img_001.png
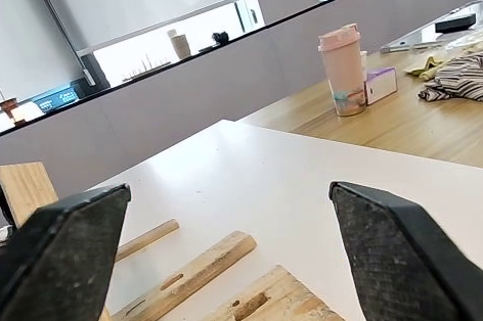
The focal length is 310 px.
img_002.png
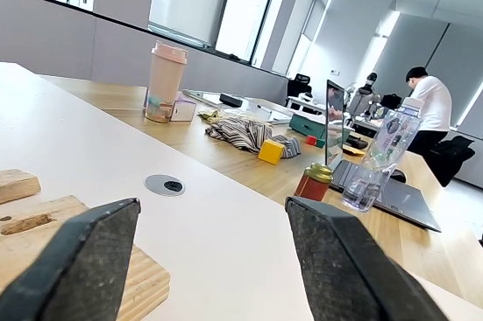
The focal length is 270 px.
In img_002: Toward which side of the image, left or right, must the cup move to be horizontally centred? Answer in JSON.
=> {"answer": "right"}
